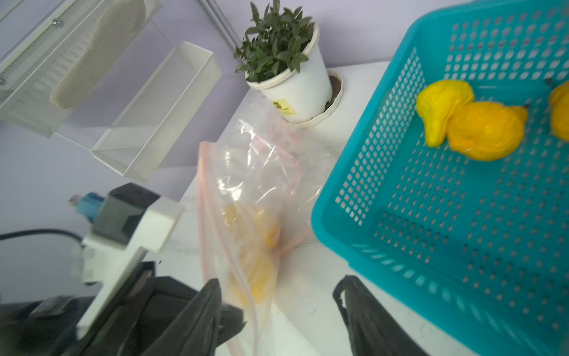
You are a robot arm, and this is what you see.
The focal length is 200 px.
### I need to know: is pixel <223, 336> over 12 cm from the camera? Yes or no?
Yes.

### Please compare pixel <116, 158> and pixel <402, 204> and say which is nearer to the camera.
Pixel <402, 204>, I think.

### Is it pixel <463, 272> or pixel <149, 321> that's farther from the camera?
Looks like pixel <463, 272>.

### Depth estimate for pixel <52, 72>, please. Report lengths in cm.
34.5 cm from the camera.

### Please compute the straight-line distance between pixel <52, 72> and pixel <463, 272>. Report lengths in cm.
Somewhere around 67.2 cm.

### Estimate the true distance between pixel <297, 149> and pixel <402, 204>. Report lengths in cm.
roughly 23.1 cm

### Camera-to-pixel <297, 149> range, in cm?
Pixel <297, 149> sits about 45.0 cm away.

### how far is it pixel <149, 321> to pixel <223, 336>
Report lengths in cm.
My estimate is 6.2 cm.

